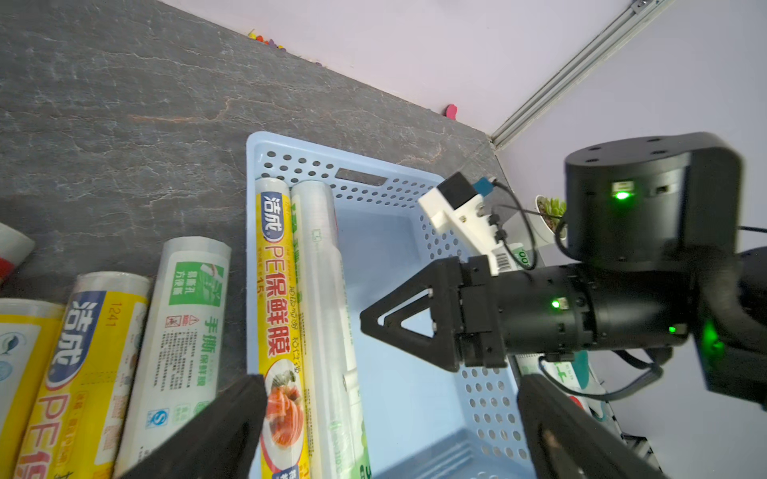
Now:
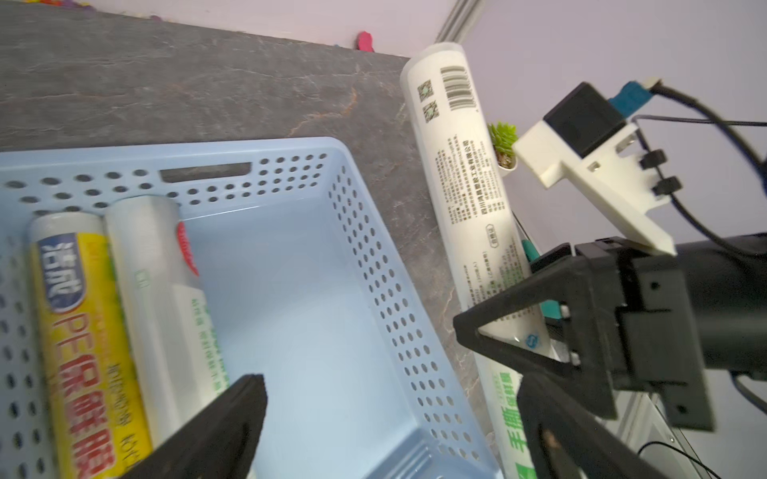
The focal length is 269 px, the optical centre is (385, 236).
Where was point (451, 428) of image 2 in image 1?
[501, 428]
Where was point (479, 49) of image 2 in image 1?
[540, 139]
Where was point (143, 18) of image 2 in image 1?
[313, 63]
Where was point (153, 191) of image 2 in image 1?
[325, 180]
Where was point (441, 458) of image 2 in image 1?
[483, 458]
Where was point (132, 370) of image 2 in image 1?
[299, 295]
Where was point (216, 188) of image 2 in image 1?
[356, 190]
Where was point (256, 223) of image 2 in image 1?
[367, 224]
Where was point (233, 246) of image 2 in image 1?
[351, 236]
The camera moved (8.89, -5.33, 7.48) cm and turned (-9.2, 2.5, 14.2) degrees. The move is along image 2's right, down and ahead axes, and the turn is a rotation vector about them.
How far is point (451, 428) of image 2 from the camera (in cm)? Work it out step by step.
Same point in image 1: (501, 428)
Lens distortion: small, but non-square pixels can throw off triangulation
Depth ≈ 24.2 cm
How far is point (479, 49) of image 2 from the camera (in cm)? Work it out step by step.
Same point in image 1: (540, 139)
Lens distortion: small, but non-square pixels can throw off triangulation
Depth ≈ 61.0 cm
